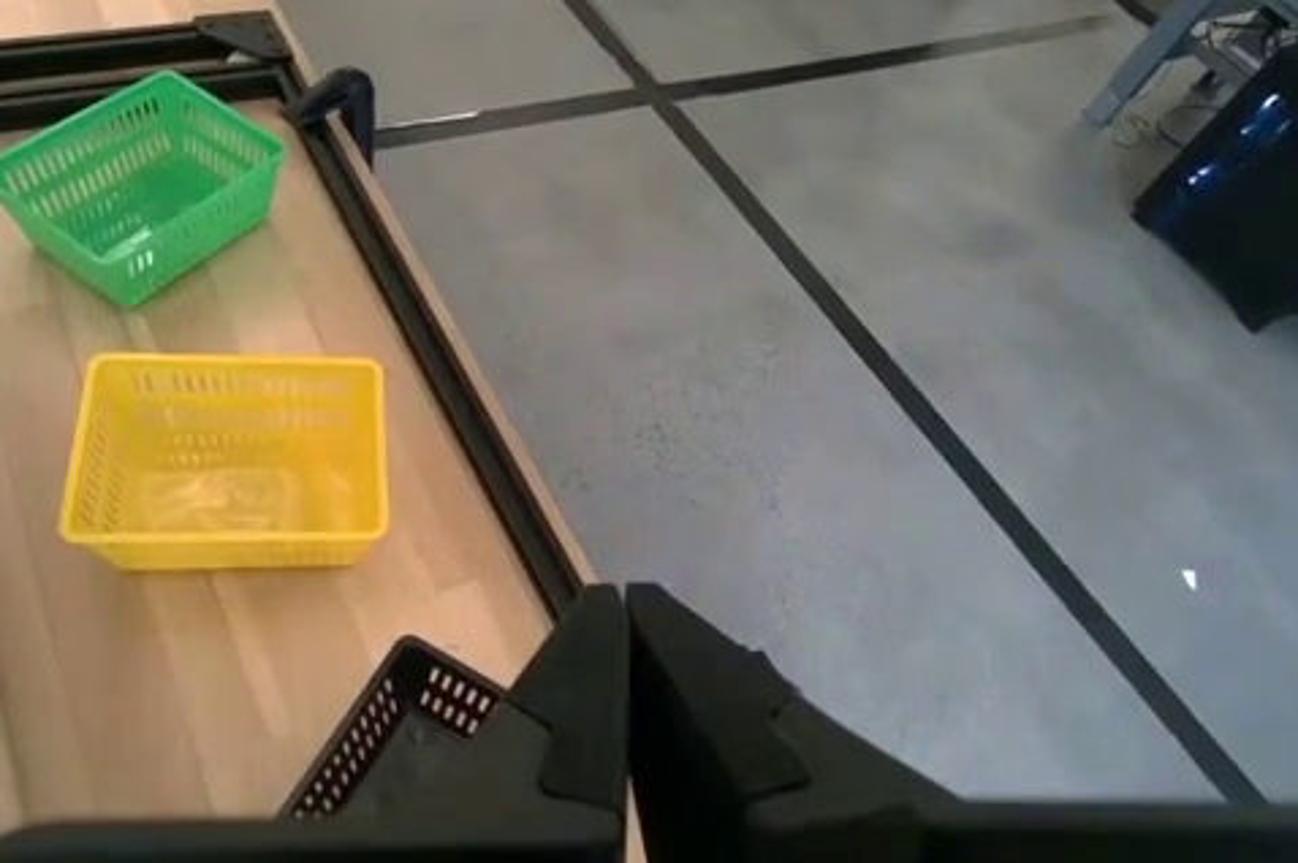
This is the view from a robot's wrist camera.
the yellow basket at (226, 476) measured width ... 0.15 m.
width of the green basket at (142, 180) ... 0.15 m.
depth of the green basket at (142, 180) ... 0.60 m.
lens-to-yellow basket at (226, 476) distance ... 0.50 m.
